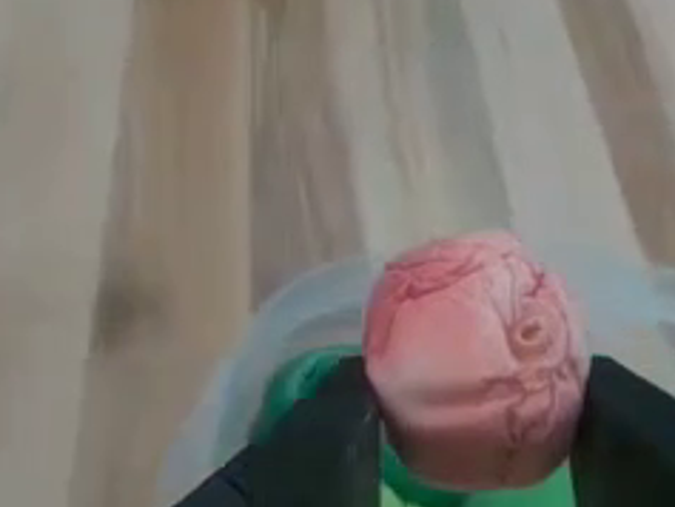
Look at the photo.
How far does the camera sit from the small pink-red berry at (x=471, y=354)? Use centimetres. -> 9.2 centimetres
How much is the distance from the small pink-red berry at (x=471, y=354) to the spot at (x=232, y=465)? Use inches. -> 1.1 inches
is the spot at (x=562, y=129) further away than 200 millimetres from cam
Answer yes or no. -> yes
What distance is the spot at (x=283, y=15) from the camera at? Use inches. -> 14.1 inches
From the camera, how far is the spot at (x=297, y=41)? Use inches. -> 13.8 inches
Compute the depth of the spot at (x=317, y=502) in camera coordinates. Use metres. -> 0.070 metres
